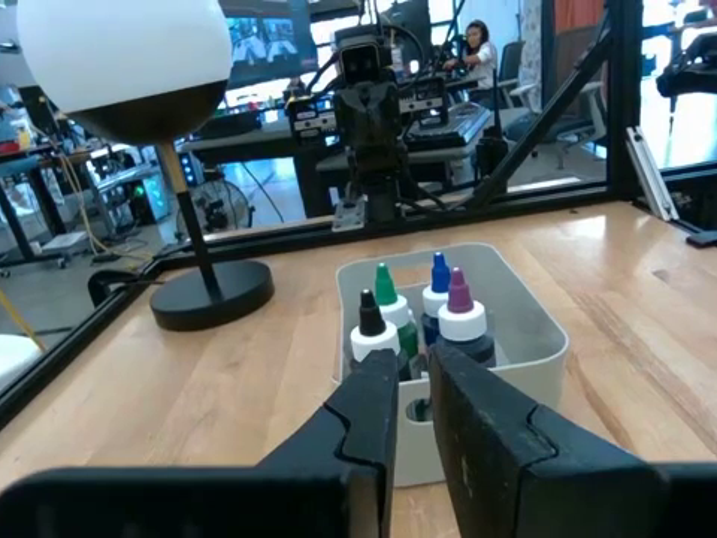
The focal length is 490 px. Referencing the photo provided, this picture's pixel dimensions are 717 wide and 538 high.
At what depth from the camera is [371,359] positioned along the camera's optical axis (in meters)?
0.10

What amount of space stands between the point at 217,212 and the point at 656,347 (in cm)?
326.6

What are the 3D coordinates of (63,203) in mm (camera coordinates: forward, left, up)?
(4376, 2670, 587)

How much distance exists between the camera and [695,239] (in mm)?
552

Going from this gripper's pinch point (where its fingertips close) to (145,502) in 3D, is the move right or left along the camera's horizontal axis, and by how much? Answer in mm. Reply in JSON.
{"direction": "left", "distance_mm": 27}

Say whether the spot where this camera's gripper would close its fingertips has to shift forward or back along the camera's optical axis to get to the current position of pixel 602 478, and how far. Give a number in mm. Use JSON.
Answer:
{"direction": "back", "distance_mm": 66}

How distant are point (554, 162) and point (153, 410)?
3.36 m

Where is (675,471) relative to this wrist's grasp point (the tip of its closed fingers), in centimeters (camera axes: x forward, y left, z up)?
(-7.4, -1.3, 0.5)

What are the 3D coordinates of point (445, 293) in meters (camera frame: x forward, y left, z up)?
(0.313, -0.057, -0.016)

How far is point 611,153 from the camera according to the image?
717 mm

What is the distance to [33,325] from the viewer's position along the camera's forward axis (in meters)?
2.90

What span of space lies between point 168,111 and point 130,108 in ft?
0.12

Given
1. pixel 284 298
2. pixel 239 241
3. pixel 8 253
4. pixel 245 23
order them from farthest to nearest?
pixel 8 253 → pixel 245 23 → pixel 239 241 → pixel 284 298

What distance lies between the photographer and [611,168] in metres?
0.72

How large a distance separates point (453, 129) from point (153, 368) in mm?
775

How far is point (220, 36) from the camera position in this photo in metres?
0.51

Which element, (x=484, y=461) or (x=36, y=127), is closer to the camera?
(x=484, y=461)

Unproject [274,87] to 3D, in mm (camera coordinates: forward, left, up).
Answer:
(1529, 266, 571)

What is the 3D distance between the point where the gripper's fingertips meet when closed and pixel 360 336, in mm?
174

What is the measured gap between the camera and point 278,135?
1223 millimetres

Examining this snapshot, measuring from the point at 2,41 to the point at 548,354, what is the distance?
535.4 cm

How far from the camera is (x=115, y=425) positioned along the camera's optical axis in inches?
16.46

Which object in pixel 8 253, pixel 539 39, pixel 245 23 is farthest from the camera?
pixel 8 253

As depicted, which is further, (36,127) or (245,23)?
(36,127)

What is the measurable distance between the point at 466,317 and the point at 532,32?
13.220 feet

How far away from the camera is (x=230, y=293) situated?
0.58m

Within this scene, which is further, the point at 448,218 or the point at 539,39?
the point at 539,39
